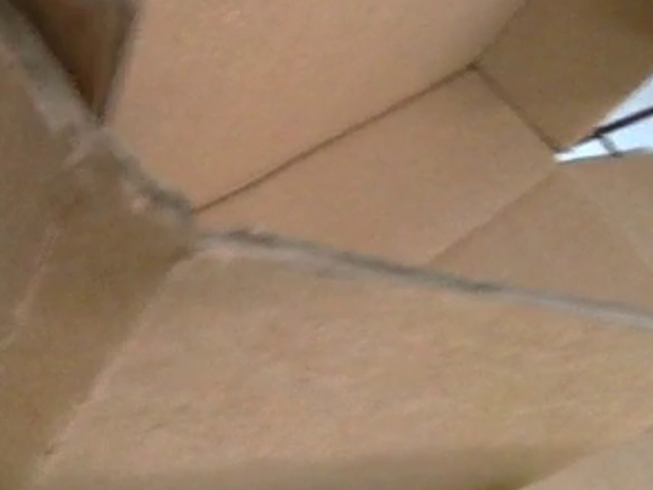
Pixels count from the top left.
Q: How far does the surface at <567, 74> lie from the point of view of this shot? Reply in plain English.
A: The surface at <567, 74> sits 327 millimetres from the camera.
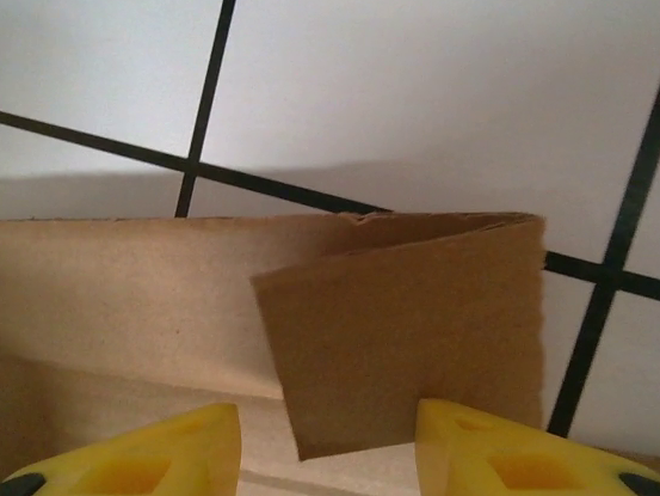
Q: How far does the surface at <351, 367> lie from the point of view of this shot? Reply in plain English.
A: The surface at <351, 367> sits 96 millimetres from the camera.
